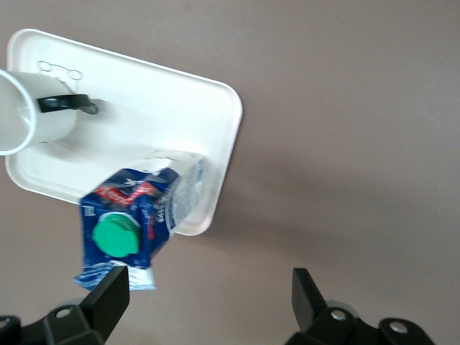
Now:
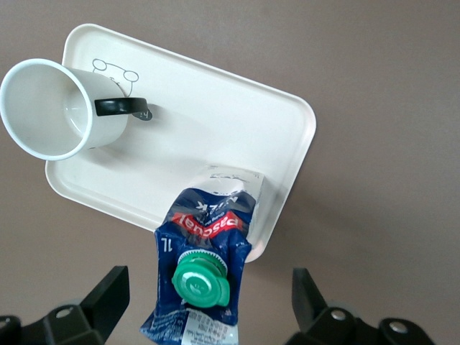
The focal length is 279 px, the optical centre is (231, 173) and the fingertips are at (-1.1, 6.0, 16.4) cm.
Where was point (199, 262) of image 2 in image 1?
[112, 221]
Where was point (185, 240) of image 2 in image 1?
[103, 206]
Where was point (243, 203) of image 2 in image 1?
[163, 176]
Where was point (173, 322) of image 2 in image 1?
[99, 271]
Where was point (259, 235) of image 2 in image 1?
[206, 209]
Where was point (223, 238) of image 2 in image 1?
[135, 203]
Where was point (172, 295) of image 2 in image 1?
[96, 250]
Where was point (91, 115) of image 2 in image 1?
[34, 112]
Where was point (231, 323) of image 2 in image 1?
[142, 267]
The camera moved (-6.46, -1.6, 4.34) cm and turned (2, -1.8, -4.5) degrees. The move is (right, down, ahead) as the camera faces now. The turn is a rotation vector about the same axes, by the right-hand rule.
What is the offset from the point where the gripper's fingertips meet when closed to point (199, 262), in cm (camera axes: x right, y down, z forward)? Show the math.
Same point in image 1: (112, 221)
Lens distortion: small
Corrected for the turn = (112, 221) rotated by (-2, 1.8, 4.5) degrees = (118, 221)
Shift in x = 118 - 199 = -81 px
Pixels from centre = 118 - 231 = -113 px
Depth = (focal length * move right - pixels from centre * move ahead) / shift = (279 * (-6.46) - (-113) * 4.34) / (-81) = (-1802.34 - (-490.42)) / (-81) = -1311.92 / (-81) = 16.2 cm
Right of the camera = (x - centre x) * depth / focal length = (199 - 231) * 16.2 / 279 = -1.9 cm
Down from the camera = (y - centre y) * depth / focal length = (262 - 173) * 16.2 / 279 = 5.2 cm
From the fingertips = (right, down, depth) - fingertips = (-1.9, 5.2, 16.2) - (-1.1, 6.0, 16.4) = (-0.8, -0.8, -0.2) cm
Would the fingertips close on that exact spot? yes
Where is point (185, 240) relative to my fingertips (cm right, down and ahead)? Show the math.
Same point in image 1: (103, 206)
Lens distortion: small
Corrected for the turn = (103, 206) rotated by (-2, 1.8, 4.5) degrees = (110, 206)
Shift in x = 110 - 185 = -75 px
Pixels from centre = 110 - 231 = -121 px
Depth = (focal length * move right - pixels from centre * move ahead) / shift = (279 * (-6.46) - (-121) * 4.34) / (-75) = (-1802.34 - (-525.14)) / (-75) = -1277.2 / (-75) = 17.0 cm
Right of the camera = (x - centre x) * depth / focal length = (185 - 231) * 17.0 / 279 = -2.8 cm
Down from the camera = (y - centre y) * depth / focal length = (240 - 173) * 17.0 / 279 = 4.1 cm
From the fingertips = (right, down, depth) - fingertips = (-2.8, 4.1, 17.0) - (-1.1, 6.0, 16.4) = (-1.7, -1.9, 0.6) cm
Would the fingertips close on that exact spot? maybe
